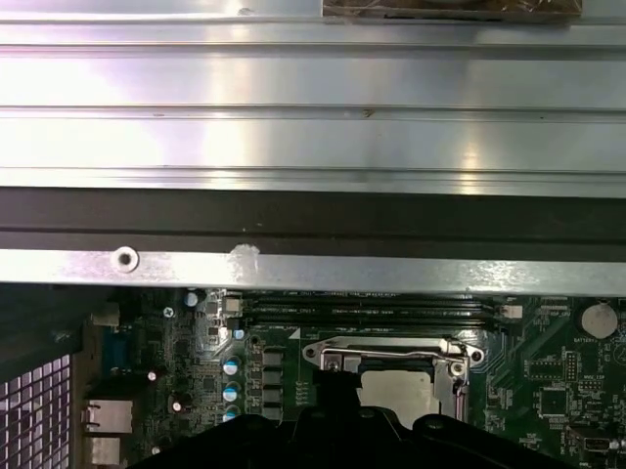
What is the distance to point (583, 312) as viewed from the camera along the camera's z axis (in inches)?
8.51

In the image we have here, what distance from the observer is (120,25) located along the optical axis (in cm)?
23.8

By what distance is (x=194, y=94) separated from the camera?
247 mm

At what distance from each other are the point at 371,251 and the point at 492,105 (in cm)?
22.2

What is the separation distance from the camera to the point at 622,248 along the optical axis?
73 mm

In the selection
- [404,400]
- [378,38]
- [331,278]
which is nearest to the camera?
[331,278]

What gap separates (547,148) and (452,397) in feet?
0.553

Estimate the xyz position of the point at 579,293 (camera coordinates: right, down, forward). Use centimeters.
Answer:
(5.1, 1.0, 7.3)

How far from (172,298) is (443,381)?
16.3 cm

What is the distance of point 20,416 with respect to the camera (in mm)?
159

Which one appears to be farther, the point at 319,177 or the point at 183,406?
the point at 319,177

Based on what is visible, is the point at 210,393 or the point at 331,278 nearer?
the point at 331,278

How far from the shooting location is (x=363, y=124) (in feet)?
0.824

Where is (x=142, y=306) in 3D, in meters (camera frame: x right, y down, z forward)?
(-0.101, 0.040, 0.227)

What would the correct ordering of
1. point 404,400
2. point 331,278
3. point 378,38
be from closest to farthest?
point 331,278 < point 404,400 < point 378,38

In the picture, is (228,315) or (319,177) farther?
(319,177)

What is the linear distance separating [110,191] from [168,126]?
0.192 metres

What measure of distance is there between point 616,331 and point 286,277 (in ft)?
0.782

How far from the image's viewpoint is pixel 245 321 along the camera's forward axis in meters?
0.216

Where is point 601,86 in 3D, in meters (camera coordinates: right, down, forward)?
(0.184, -0.097, 0.244)

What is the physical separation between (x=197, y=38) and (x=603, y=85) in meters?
0.260

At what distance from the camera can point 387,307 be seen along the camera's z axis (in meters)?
0.221

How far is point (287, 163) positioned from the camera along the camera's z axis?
0.251 meters
